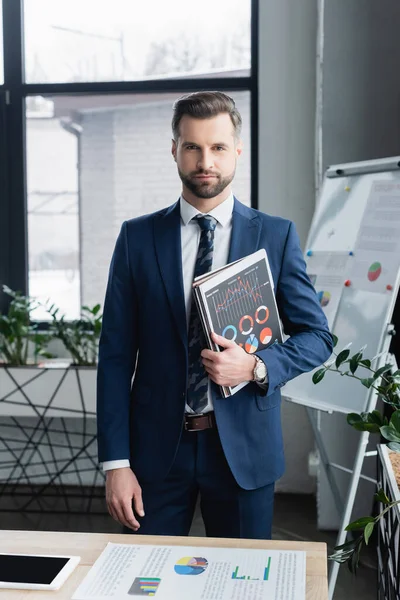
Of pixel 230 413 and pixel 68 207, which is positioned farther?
pixel 68 207

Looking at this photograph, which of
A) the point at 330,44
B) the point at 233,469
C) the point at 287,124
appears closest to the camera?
the point at 233,469

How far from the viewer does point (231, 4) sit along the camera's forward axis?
3982mm

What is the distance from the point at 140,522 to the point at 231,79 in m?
2.91

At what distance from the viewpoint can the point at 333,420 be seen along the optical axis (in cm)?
335

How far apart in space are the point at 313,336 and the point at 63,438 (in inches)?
108

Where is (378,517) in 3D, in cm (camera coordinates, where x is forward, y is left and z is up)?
(126, -32, -38)

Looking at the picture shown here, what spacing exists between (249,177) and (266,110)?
39 cm

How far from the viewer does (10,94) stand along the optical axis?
4105 millimetres

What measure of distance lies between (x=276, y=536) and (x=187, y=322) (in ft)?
6.61

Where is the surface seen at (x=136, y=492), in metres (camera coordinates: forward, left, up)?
(1.63, 0.14, -0.44)

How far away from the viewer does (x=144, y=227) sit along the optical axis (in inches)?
66.8

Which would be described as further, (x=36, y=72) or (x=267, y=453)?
(x=36, y=72)

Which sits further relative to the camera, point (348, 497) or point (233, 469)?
point (348, 497)

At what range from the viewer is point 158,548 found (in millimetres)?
1254

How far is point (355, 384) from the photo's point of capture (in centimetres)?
265

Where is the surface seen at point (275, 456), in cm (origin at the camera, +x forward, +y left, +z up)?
(169, -18, -37)

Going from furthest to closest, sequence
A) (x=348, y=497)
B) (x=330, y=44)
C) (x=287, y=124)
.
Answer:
(x=287, y=124) → (x=330, y=44) → (x=348, y=497)

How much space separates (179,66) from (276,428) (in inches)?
112

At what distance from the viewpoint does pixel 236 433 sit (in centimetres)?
162

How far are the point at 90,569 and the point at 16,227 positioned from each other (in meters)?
3.26

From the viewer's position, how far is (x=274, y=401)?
1.69 metres

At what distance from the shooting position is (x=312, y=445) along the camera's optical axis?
3916 millimetres
